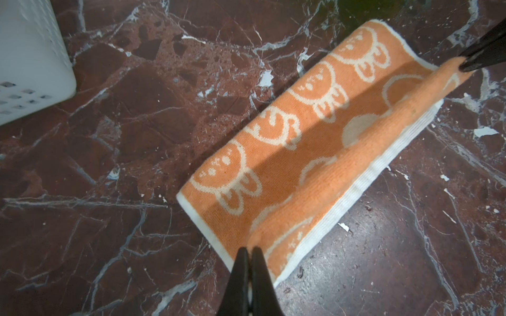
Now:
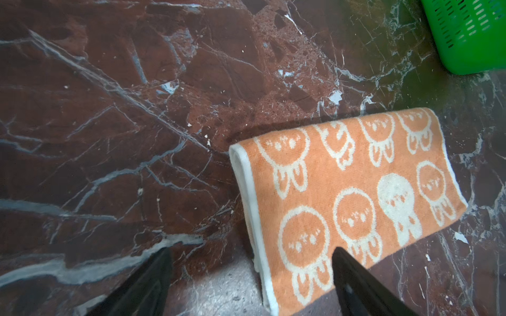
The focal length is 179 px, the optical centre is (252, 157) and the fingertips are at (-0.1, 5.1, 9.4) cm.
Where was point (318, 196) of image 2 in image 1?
[279, 189]
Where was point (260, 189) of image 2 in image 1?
[210, 220]
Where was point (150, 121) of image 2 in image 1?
[111, 211]
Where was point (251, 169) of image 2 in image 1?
[192, 207]
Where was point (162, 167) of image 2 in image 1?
[137, 241]
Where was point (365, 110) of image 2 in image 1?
[304, 70]
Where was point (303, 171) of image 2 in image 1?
[252, 175]
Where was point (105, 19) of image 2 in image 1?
[45, 154]
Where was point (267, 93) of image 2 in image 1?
[196, 123]
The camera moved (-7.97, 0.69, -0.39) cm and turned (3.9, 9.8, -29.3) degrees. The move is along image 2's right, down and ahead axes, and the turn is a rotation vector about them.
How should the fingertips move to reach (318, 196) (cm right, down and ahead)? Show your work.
Same point in image 1: (279, 189)
Lens distortion: small
Without the rotation = (279, 189) rotated by (-3.9, -9.8, 29.3) degrees = (227, 203)
Parallax in x = 227 - 318 = -91 px
Pixels from centre = 227 - 252 = -25 px
Depth = (focal length * move right - pixels from centre * move ahead) / parallax = (179 * (-7.97) - (-25) * (-0.39)) / (-91) = (-1426.63 - 9.75) / (-91) = -1436.38 / (-91) = 15.8 cm
Right of the camera: about 5.9 cm
Down from the camera: about 3.3 cm
Offset = (right, down, depth) - fingertips = (5.9, 3.3, 15.8) - (-0.1, 5.1, 9.4) = (6.0, -1.8, 6.4) cm
Between the fingers? no
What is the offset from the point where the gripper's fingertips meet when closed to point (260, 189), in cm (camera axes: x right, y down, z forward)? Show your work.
Same point in image 1: (210, 220)
Lens distortion: small
Without the rotation = (210, 220) rotated by (-3.9, -9.8, 29.3) degrees = (144, 199)
Parallax in x = 144 - 260 = -116 px
Pixels from centre = 144 - 252 = -108 px
Depth = (focal length * move right - pixels from centre * move ahead) / parallax = (179 * (-7.97) - (-108) * (-0.39)) / (-116) = (-1426.63 - 42.12) / (-116) = -1468.75 / (-116) = 12.7 cm
Right of the camera = (x - centre x) * depth / focal length = (260 - 252) * 12.7 / 179 = 0.6 cm
Down from the camera = (y - centre y) * depth / focal length = (189 - 157) * 12.7 / 179 = 2.3 cm
Offset = (right, down, depth) - fingertips = (0.6, 2.3, 12.7) - (-0.1, 5.1, 9.4) = (0.7, -2.8, 3.3) cm
Between the fingers? no
